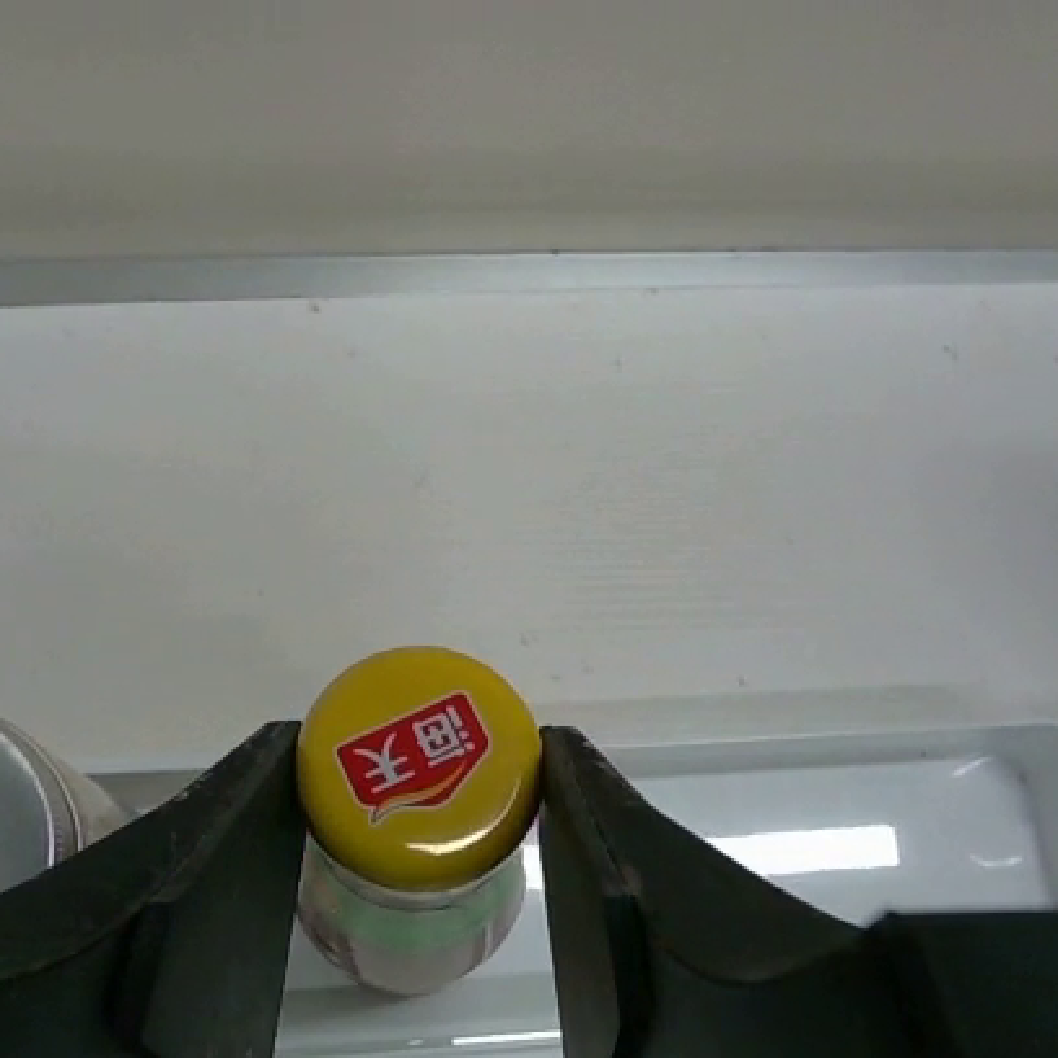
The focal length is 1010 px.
What gripper opening do I need for the red label? Use inches. Reply in plain English.
=> Around 0.5 inches across.
How far is the red label from where the picture was taken? Use inches. Reply in plain English.
=> The camera is 5.2 inches from the red label.
